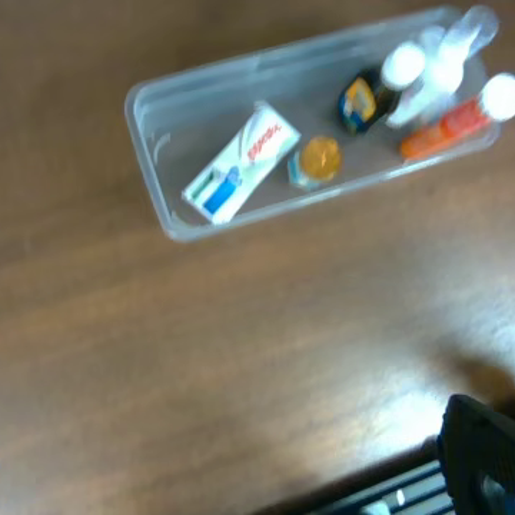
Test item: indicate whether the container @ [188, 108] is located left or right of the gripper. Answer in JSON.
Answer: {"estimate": "left"}
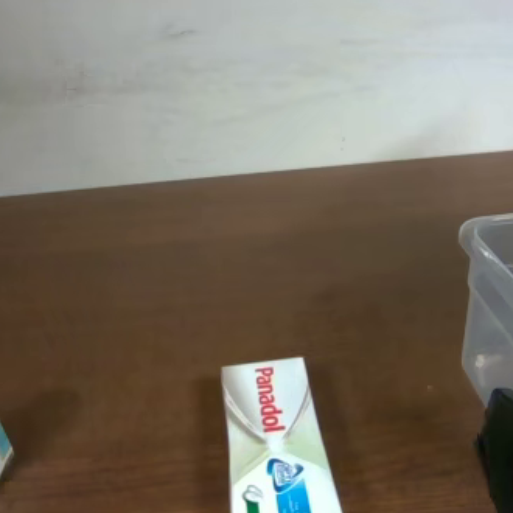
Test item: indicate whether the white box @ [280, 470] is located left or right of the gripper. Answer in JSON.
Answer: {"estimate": "right"}
